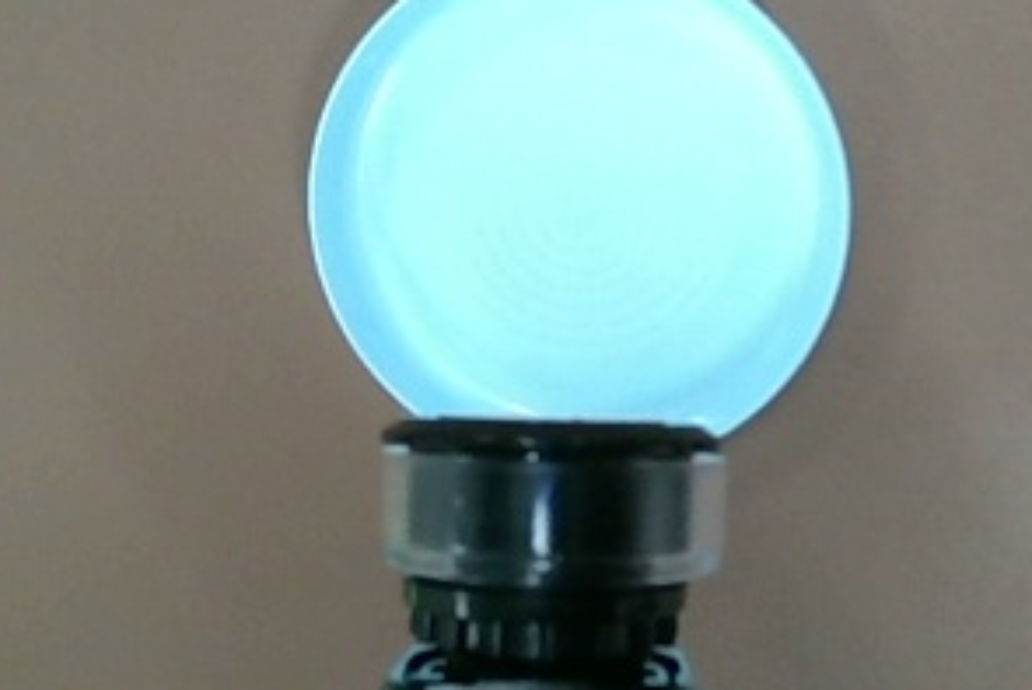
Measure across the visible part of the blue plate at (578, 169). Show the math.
Actual size ≈ 18.5 cm
Edges: (313, 165), (848, 196)
Size in pixels = sqrt((848 - 313)^2 + (196 - 165)^2) = 536 px
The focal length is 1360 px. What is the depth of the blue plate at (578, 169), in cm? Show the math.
Distance from the camera = focal length * actual size / size in pixels = 1360 * 18.5 / 536 = 46.9 cm
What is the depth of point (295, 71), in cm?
47.9
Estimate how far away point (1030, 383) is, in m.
0.49
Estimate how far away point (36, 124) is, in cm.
49.0
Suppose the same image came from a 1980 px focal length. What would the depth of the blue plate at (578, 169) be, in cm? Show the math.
Distance from the camera = focal length * actual size / size in pixels = 1980 * 18.5 / 536 = 68.3 cm
